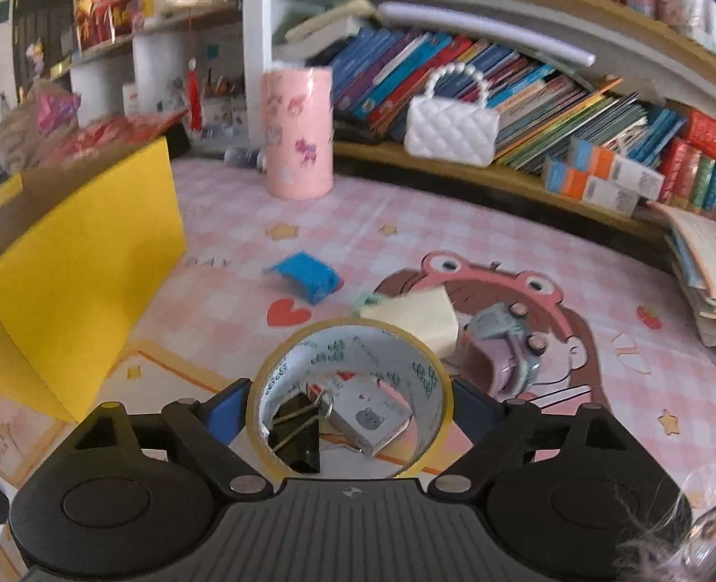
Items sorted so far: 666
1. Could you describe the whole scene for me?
A black two-jawed gripper is at the bottom of the view, with a roll of tape between its jaws and a few small objects around it on a pink cartoon-patterned desk. A yellow box stands on the left, and a pink cylindrical container sits farther back. Behind the desk is a shelf with a row of leaning books and a small white quilted purse.
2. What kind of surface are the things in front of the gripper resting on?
They are on a pink checkered surface decorated with cartoon pictures, stars and a heart.
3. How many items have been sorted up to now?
666 items
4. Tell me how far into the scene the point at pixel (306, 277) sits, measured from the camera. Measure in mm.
261 millimetres
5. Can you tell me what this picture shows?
A black gripper reaches toward a roll of tape and other small items on a pink patterned desk, with a shelf of books behind them.
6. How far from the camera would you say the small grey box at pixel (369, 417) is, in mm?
174 millimetres
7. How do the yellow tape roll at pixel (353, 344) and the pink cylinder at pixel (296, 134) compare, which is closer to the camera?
The yellow tape roll
